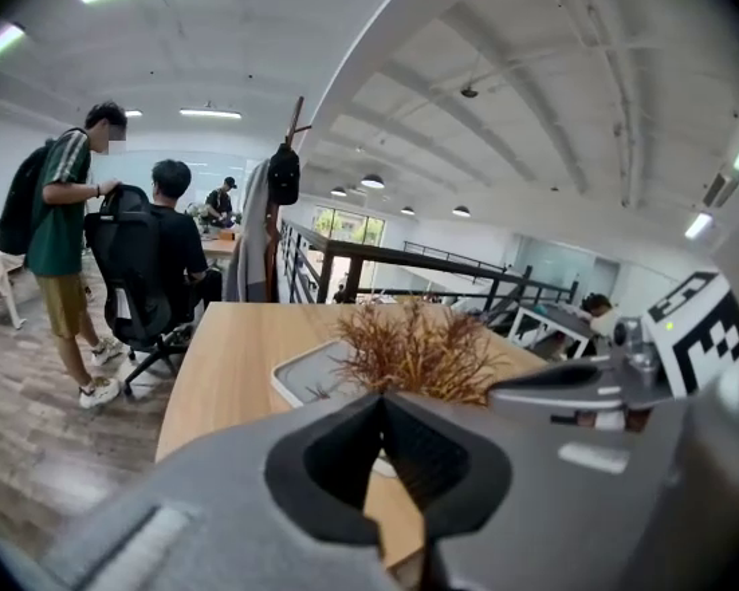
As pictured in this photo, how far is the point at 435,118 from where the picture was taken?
9.859 feet

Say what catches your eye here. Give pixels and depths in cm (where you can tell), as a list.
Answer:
- plant (413, 350)
- tray (305, 370): 41.1 cm

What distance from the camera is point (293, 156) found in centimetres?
77.2

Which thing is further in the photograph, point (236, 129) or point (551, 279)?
point (551, 279)

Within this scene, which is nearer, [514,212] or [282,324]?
[282,324]

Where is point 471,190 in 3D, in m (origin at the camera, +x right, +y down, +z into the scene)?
(3.195, -3.306, 5.549)

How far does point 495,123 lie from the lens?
2.60 meters

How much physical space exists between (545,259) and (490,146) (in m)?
3.83

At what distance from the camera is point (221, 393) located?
31.5 centimetres

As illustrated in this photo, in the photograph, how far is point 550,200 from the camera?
4.04m

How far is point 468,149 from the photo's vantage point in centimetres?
376.8

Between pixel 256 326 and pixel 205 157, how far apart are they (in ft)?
16.94

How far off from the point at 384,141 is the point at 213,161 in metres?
3.89

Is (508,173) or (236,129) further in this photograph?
(508,173)

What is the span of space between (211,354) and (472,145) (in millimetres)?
5358

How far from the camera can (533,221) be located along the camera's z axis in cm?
449.1

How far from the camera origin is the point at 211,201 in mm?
2433

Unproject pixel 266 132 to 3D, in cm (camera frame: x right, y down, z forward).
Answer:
(-222.9, -351.2, 337.8)
